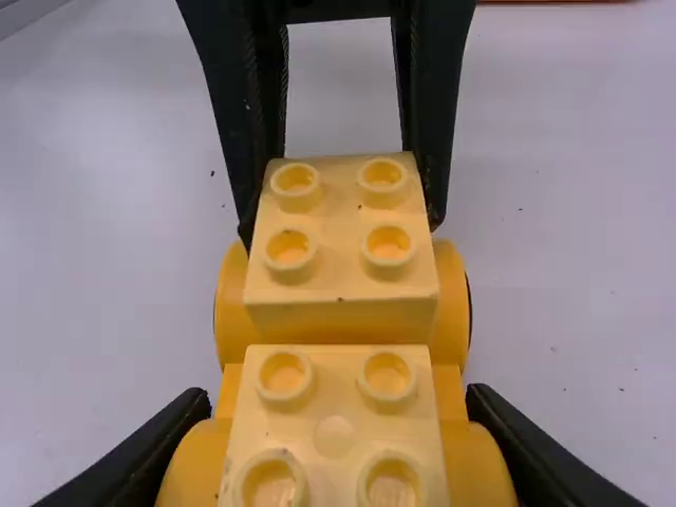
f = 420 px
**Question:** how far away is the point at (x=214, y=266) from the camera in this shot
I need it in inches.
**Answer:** 5.6 inches.

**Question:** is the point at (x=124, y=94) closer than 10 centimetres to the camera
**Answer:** No.

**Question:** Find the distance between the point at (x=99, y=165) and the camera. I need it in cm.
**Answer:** 18.8 centimetres.

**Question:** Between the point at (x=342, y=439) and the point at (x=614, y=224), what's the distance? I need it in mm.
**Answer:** 138 millimetres.

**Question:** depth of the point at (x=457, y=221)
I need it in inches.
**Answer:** 6.1 inches.

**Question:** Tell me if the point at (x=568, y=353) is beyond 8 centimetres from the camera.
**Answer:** Yes.

